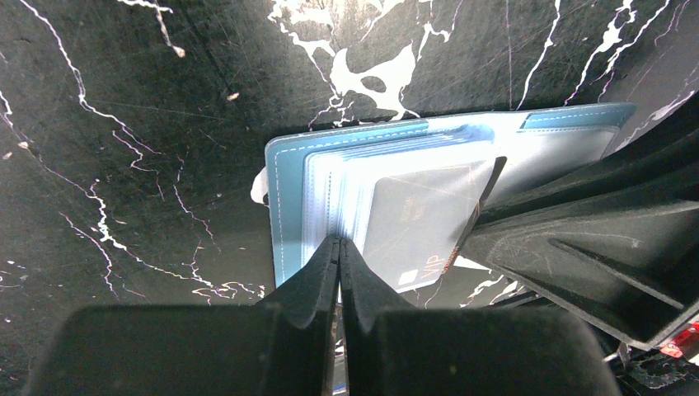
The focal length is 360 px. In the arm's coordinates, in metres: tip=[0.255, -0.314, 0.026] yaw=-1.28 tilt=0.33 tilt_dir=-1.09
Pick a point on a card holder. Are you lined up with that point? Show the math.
Card holder: at (288, 198)
Where the gripper would land: (329, 223)
Gap right in the picture: about -0.016 m
Gap up in the picture: about 0.026 m
Picture right, in the arm's axes = (cos(yaw), sin(yaw)) = (cos(-1.28), sin(-1.28)) = (0.287, -0.958)
Picture up, in the arm's axes = (-sin(yaw), cos(yaw)) = (0.958, 0.287)
Move = gap right * picture right + gap up * picture up = -0.016 * (0.287, -0.958) + 0.026 * (0.958, 0.287) = (0.020, 0.023) m
Goal = tip + move = (0.255, -0.314) + (0.020, 0.023) = (0.275, -0.291) m
Length of the move = sqrt(0.020^2 + 0.023^2) = 0.030 m
Lined up (within 0.02 m)? 0.030 >= 0.02, so no
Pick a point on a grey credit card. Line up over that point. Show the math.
Grey credit card: at (412, 222)
Where the gripper would land: (329, 223)
Gap right in the picture: about 0.032 m
Gap up in the picture: about 0.006 m
Picture right, in the arm's axes = (cos(yaw), sin(yaw)) = (cos(-1.28), sin(-1.28)) = (0.287, -0.958)
Picture up, in the arm's axes = (-sin(yaw), cos(yaw)) = (0.958, 0.287)
Move = gap right * picture right + gap up * picture up = 0.032 * (0.287, -0.958) + 0.006 * (0.958, 0.287) = (0.015, -0.029) m
Goal = tip + move = (0.255, -0.314) + (0.015, -0.029) = (0.270, -0.343) m
Length of the move = sqrt(0.015^2 + (-0.029)^2) = 0.033 m
Already lined up (within 0.02 m)? 0.033 >= 0.02, so no
